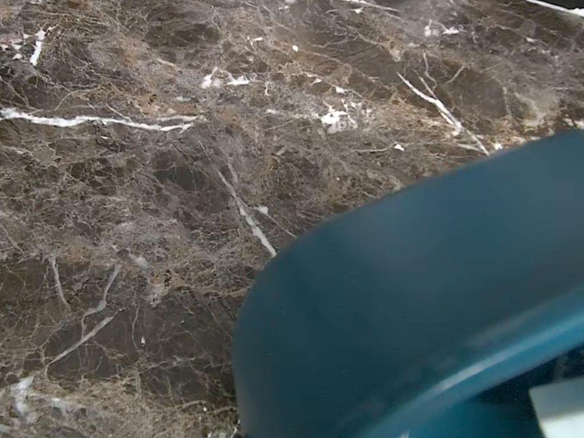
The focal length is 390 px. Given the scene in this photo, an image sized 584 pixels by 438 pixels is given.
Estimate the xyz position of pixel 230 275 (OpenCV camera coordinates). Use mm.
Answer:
(-45, 37, 271)

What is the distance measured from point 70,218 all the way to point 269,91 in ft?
0.64

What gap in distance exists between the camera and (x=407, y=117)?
0.38m

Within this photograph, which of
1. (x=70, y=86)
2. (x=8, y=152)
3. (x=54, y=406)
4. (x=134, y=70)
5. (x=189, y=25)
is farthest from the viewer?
(x=189, y=25)

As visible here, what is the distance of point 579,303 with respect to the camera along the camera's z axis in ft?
0.19

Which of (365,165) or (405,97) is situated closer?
(365,165)

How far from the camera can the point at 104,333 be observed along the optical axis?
9.24 inches

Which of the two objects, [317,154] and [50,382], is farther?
[317,154]

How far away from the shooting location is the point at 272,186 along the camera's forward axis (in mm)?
311

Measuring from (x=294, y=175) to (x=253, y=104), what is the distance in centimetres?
7.4

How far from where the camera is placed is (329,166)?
0.33 metres

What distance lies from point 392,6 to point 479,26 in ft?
0.33

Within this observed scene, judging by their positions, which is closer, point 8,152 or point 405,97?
point 8,152

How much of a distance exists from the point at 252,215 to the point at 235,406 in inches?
5.03

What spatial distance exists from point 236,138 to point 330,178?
84 mm

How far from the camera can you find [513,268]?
0.07 meters

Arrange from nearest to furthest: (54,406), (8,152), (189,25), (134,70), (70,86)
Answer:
(54,406) → (8,152) → (70,86) → (134,70) → (189,25)

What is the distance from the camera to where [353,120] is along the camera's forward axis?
36.0 centimetres

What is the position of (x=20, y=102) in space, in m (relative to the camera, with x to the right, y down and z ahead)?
(-0.217, -0.087, 0.292)

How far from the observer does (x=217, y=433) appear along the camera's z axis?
22.5cm

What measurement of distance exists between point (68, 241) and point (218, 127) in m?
0.14

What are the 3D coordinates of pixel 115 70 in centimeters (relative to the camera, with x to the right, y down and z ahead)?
(-15.4, -12.0, 32.6)

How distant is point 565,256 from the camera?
66 millimetres
